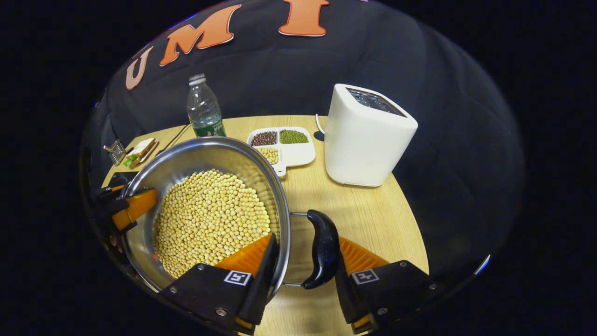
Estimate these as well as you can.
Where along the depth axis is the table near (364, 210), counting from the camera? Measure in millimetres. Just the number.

192

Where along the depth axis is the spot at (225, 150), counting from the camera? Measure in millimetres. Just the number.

184

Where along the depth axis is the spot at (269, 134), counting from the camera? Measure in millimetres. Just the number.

310

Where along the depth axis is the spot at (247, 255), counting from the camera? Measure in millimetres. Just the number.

99

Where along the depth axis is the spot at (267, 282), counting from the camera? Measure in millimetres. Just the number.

81

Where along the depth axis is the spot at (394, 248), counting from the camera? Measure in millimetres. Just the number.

148

